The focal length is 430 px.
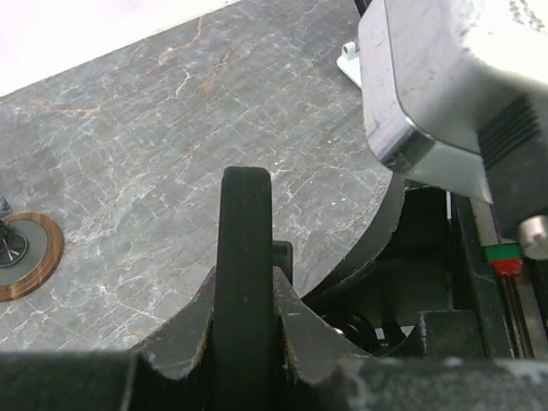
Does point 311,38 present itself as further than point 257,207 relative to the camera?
Yes

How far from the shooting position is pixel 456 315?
0.09m

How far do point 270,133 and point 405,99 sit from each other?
0.41 m

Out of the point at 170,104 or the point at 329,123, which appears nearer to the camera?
the point at 329,123

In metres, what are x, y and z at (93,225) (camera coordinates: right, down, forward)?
(-0.178, 0.019, 0.413)

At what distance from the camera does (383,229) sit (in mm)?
136

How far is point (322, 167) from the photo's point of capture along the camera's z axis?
1.418 ft

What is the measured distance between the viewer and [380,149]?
0.216 feet

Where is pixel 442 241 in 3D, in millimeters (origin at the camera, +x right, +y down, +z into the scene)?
(48, 10, 124)

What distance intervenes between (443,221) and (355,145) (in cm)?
33.5

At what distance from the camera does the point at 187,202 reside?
1.379 ft

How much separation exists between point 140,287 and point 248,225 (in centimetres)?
30.5

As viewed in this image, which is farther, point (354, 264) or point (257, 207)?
point (354, 264)

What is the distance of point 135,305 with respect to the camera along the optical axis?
36.3 cm

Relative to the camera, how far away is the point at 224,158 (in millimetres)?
447

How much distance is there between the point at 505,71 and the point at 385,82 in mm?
19

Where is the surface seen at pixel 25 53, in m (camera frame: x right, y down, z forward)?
(-0.324, -0.198, 0.549)

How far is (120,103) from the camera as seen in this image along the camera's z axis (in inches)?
20.03

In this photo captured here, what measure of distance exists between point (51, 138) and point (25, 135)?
3.7 centimetres

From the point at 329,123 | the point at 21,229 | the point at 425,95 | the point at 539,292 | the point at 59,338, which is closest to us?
the point at 425,95

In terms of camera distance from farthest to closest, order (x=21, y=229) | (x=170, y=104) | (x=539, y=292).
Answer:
(x=170, y=104) → (x=21, y=229) → (x=539, y=292)

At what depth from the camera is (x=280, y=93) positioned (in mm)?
497

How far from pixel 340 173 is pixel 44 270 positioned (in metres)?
0.29
